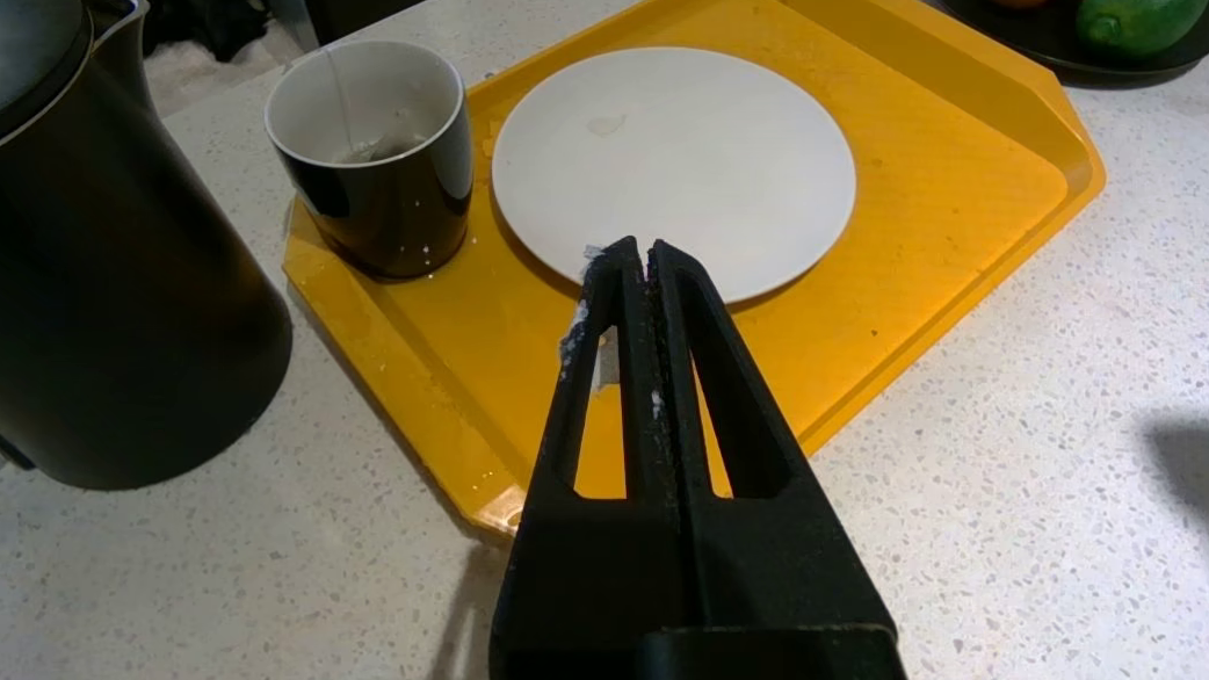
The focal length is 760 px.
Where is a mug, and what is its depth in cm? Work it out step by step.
Position in the image: (364, 111)
Endpoints: (357, 42), (385, 277)
Apparent size = sqrt((385 - 357)^2 + (277 - 42)^2) = 237 px
Real size ≈ 11.6 cm
Depth = focal length * real size / apparent size = 760 * 11.6 / 237 = 37.2 cm
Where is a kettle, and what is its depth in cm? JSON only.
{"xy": [55, 291], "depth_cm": 25.4}
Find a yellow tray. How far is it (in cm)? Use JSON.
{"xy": [977, 158], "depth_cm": 45.4}
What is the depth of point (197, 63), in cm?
182.4
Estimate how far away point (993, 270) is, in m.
0.390
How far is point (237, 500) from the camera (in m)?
0.336
